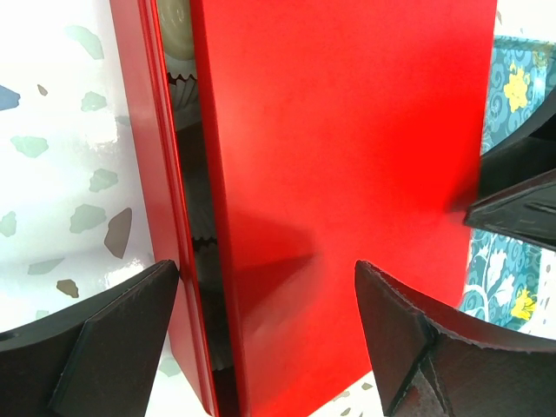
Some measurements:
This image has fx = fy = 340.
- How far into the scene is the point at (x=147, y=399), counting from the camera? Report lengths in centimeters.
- 11.4 centimeters
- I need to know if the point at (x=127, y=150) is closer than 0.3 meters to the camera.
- yes
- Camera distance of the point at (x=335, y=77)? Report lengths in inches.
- 5.9 inches
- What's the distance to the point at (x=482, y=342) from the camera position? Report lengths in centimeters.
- 6.2 centimeters
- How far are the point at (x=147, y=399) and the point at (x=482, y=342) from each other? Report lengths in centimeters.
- 10.6 centimeters
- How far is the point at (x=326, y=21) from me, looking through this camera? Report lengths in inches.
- 5.5 inches
